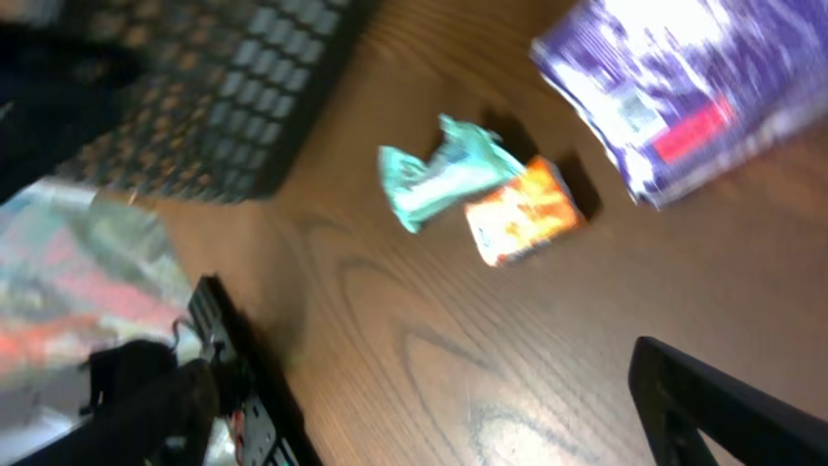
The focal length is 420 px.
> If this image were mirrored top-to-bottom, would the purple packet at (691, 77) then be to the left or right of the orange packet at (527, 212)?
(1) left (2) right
(2)
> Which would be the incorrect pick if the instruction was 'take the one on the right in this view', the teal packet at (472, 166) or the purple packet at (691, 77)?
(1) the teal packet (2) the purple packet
(1)
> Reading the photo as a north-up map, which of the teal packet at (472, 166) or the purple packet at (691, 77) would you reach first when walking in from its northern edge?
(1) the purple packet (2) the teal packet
(1)
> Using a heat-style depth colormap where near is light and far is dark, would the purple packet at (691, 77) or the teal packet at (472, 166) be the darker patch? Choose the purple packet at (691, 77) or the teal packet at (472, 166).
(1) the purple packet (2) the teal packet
(2)
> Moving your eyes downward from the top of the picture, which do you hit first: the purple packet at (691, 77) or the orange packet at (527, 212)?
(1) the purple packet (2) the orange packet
(1)
